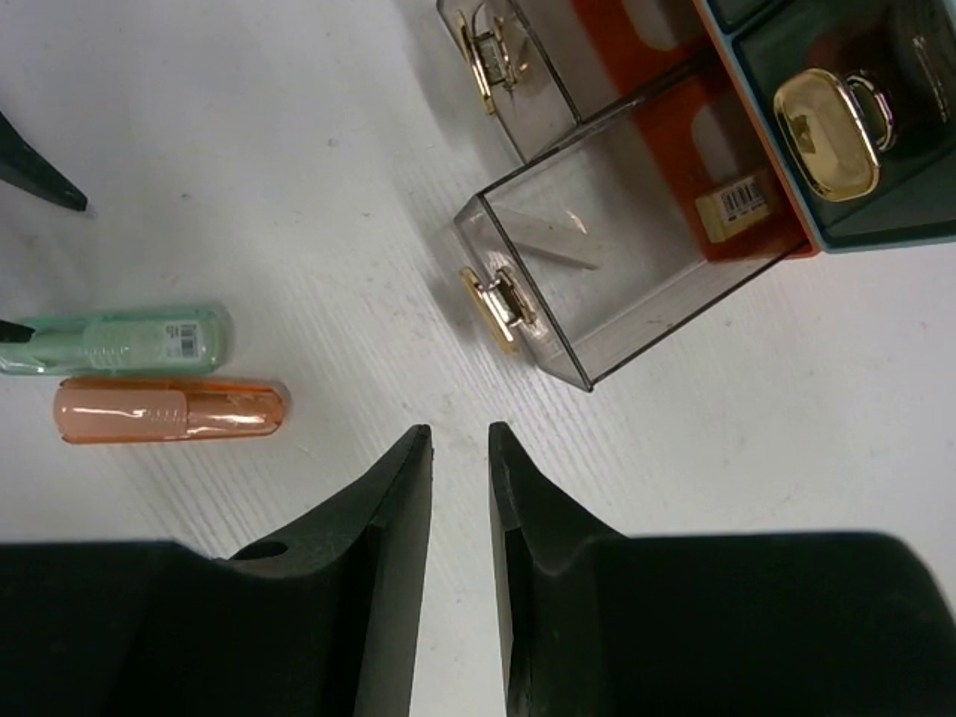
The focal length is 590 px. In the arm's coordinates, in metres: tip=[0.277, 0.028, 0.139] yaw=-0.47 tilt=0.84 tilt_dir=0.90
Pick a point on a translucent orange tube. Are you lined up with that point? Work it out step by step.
Translucent orange tube: pixel (94, 410)
Where the gripper would land, going straight down: (414, 392)
Offset right in the image ≈ -0.126 m
Offset up in the image ≈ -0.002 m
Image right, in the arm's axes = (cos(yaw), sin(yaw)) = (cos(-0.47), sin(-0.47)) = (0.892, -0.453)
Image up, in the arm's axes = (-sin(yaw), cos(yaw)) = (0.453, 0.892)
Move = offset right * image right + offset up * image up = -0.126 * (0.892, -0.453) + (-0.002) * (0.453, 0.892) = (-0.113, 0.055) m
Goal = tip + move = (0.277, 0.028) + (-0.113, 0.055) = (0.164, 0.083) m
Length of the move = sqrt((-0.113)^2 + 0.055^2) = 0.126 m
Lined up (within 0.02 m)? 0.126 >= 0.02, so no
